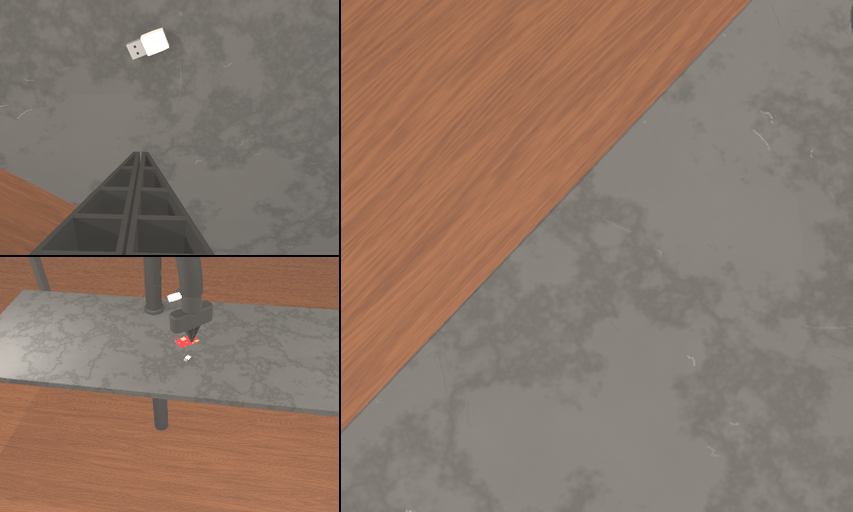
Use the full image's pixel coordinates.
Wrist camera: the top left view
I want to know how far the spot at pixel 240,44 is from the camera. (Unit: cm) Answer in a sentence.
In camera coordinates, the spot at pixel 240,44 has a depth of 22.4 centimeters.
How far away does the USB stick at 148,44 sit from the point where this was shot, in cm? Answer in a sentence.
Relative to the camera, the USB stick at 148,44 sits at a depth of 21.4 centimeters.
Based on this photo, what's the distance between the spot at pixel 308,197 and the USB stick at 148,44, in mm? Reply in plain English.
Straight-line distance, the spot at pixel 308,197 to the USB stick at 148,44: 233 millimeters.
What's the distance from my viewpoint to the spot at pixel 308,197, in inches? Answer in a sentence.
The camera sees the spot at pixel 308,197 at a depth of 12.5 inches.
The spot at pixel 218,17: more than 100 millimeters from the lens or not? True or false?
True
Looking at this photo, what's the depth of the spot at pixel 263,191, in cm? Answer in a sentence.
The camera sees the spot at pixel 263,191 at a depth of 31.0 centimeters.
